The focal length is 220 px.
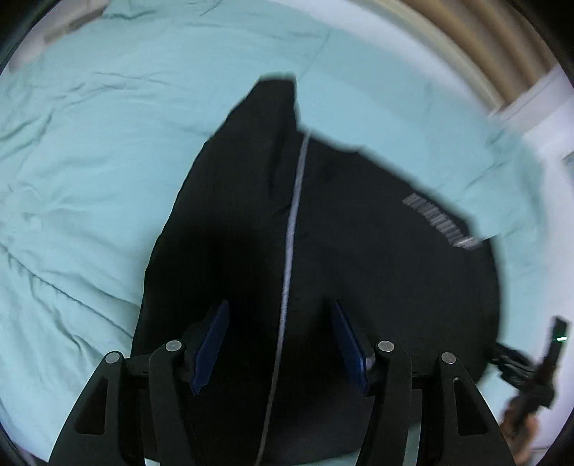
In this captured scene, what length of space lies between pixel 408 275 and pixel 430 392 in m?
0.117

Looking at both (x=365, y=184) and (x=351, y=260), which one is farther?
(x=365, y=184)

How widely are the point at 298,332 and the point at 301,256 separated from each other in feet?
0.137

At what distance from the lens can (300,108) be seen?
288mm

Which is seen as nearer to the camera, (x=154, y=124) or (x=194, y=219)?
(x=194, y=219)

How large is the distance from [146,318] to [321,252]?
0.109 meters

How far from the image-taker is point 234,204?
0.124m

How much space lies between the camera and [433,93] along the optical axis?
447mm

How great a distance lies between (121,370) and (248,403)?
0.061m

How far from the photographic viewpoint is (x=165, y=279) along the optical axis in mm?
106

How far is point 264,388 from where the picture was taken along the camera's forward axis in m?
0.089

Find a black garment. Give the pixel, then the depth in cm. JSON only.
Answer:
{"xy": [358, 251], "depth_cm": 14.3}

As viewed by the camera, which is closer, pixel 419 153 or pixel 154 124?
pixel 154 124

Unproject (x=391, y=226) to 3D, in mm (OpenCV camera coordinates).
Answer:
(90, -13, 168)

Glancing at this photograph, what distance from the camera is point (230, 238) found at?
11.7 centimetres

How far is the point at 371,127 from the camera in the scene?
1.096 ft

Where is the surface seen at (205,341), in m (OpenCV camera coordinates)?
(-0.030, 0.038, 0.075)

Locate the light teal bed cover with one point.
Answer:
(89,161)

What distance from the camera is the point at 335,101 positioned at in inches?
12.67
